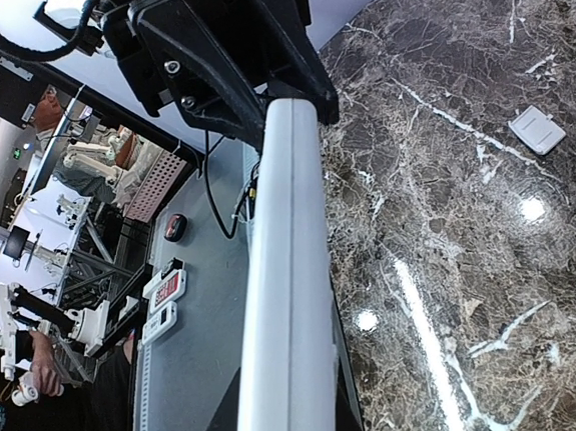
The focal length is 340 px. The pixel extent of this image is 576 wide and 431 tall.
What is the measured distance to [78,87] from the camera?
0.643 m

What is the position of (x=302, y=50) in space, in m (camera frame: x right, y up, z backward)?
(0.005, 0.060, -0.114)

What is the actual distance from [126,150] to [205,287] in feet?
2.864

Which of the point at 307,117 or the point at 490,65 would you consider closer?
the point at 307,117

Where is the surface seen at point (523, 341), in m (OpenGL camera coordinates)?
(0.169, -0.091, -0.195)

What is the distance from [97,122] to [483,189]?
94.4cm

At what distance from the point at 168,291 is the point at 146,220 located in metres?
0.453

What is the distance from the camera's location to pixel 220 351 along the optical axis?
0.455 m

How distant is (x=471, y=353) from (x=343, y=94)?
41.0cm

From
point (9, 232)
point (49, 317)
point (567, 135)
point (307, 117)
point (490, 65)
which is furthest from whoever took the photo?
point (9, 232)

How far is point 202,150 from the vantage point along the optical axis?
33.13 inches

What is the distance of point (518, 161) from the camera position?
0.828ft

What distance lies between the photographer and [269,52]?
0.147 m

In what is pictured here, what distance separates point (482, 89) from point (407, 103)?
0.334ft

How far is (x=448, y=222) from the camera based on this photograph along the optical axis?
0.288 metres

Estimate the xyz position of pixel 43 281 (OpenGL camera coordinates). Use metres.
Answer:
(-2.386, -0.661, -2.735)

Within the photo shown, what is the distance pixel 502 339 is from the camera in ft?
0.684

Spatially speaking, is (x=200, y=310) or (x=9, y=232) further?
(x=9, y=232)

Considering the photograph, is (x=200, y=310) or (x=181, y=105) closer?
(x=181, y=105)

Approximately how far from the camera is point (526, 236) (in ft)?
0.740

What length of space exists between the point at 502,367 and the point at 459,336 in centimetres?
4.5

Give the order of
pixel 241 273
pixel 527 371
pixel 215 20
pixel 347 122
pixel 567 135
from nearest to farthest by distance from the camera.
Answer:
pixel 215 20 < pixel 527 371 < pixel 567 135 < pixel 347 122 < pixel 241 273

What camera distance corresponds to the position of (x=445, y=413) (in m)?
0.084
